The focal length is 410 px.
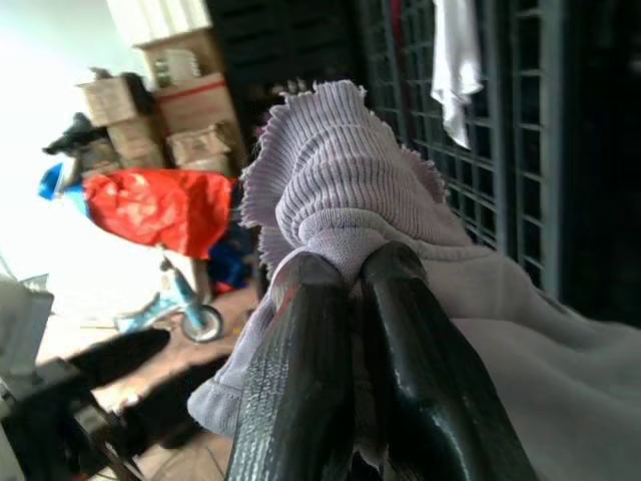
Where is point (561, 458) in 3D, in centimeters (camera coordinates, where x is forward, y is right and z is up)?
(8.8, 5.2, -4.9)

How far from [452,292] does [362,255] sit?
1.48 inches

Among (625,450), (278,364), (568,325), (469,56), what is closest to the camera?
(278,364)

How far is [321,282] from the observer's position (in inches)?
2.99

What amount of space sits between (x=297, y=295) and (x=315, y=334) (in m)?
0.01

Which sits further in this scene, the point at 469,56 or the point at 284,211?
the point at 469,56

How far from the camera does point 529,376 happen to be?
97mm

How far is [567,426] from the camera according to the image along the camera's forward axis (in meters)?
0.09

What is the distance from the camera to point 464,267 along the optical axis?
0.12 meters

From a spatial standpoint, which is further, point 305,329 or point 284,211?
point 284,211

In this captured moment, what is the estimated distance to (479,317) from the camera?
4.33 inches

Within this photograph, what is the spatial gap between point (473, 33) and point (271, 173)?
35.42 inches

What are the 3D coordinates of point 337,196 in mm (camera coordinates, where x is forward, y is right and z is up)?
(101, 4, 10)

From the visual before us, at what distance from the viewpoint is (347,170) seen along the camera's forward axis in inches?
4.11

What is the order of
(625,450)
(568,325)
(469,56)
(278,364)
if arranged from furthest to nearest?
(469,56), (568,325), (625,450), (278,364)

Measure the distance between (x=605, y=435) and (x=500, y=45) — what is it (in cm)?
90.9

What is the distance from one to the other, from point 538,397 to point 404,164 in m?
0.07

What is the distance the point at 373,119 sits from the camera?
0.12 metres

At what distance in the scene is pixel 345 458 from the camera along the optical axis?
0.198 ft

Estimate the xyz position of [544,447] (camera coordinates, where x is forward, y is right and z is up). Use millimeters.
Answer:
(89, 49, -47)

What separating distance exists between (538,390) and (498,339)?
0.046 feet

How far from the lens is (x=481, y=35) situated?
852 millimetres

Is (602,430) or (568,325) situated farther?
(568,325)
